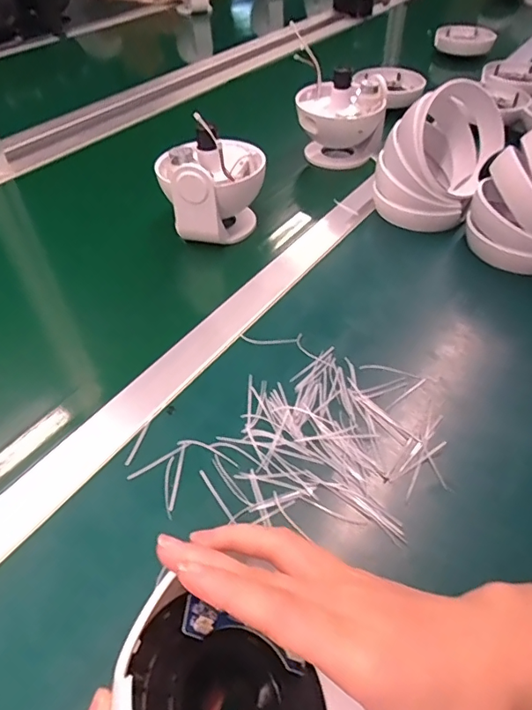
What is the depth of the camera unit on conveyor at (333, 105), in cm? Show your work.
Edges: (297, 27), (306, 159)
Actual size: about 18.0 cm
Size in the image = sqrt((306 - 297)^2 + (159 - 27)^2) = 132 px
Focal length: about 500 px
Depth = focal length * actual size / size in the image = 500 * 18.0 / 132 = 68.2 cm
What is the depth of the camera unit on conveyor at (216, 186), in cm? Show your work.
Edges: (198, 112), (198, 242)
Actual size: about 14.2 cm
Size in the image = 242 - 112 = 130 px
Depth = focal length * actual size / size in the image = 500 * 14.2 / 130 = 54.6 cm
